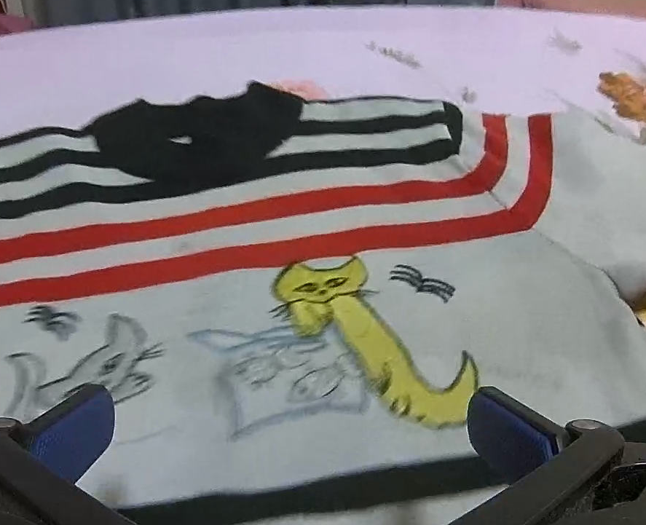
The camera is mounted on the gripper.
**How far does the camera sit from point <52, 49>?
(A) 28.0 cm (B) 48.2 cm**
(B) 48.2 cm

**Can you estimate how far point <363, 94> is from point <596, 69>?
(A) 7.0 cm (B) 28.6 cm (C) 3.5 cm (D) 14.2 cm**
(B) 28.6 cm

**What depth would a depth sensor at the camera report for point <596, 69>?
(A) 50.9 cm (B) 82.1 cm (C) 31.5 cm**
(A) 50.9 cm

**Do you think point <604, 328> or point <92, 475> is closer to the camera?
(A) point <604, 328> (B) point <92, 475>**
(B) point <92, 475>

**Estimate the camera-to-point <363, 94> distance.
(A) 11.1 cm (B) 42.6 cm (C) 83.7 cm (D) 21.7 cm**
(B) 42.6 cm

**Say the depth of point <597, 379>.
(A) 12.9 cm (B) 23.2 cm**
(B) 23.2 cm

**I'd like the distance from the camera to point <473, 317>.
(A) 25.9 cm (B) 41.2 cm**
(A) 25.9 cm

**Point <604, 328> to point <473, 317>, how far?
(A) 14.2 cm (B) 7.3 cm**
(B) 7.3 cm

